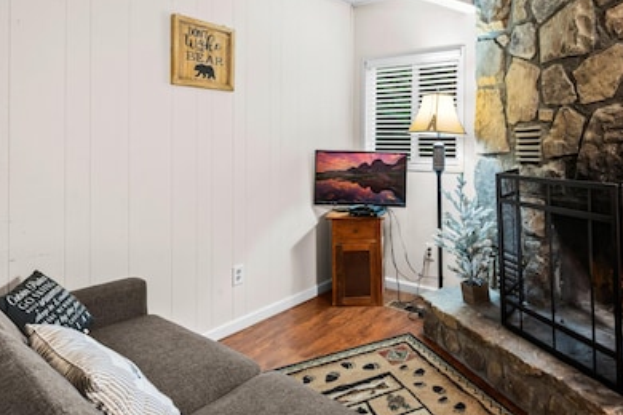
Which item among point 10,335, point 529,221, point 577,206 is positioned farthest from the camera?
point 529,221

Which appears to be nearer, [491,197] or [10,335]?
[10,335]

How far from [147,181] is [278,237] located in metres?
1.11

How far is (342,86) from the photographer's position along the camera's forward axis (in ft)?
12.6

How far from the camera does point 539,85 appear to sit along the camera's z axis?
96.3 inches

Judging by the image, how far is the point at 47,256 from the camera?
2.42 metres

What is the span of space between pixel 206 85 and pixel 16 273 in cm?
139

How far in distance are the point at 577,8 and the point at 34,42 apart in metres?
2.75

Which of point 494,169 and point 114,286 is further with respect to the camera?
point 494,169

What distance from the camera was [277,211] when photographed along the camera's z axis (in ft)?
11.4

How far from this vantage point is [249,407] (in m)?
1.59

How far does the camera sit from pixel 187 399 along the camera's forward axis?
5.62ft

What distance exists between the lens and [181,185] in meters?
2.88

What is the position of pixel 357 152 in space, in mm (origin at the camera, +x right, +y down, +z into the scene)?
(395, -468, 3615)

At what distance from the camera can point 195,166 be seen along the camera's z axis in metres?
2.94

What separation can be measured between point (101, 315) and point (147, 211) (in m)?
0.66

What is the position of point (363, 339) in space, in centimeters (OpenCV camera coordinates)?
(37, 85, 300)

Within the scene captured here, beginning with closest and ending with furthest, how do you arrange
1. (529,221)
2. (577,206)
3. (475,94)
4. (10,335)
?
(10,335) → (577,206) → (529,221) → (475,94)

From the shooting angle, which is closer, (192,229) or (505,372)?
(505,372)

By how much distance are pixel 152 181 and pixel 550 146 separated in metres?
2.36

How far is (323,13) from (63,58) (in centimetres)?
202

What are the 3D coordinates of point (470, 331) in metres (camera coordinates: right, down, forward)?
(0.90, 0.69, 2.44)

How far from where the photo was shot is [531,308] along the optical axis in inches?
90.1
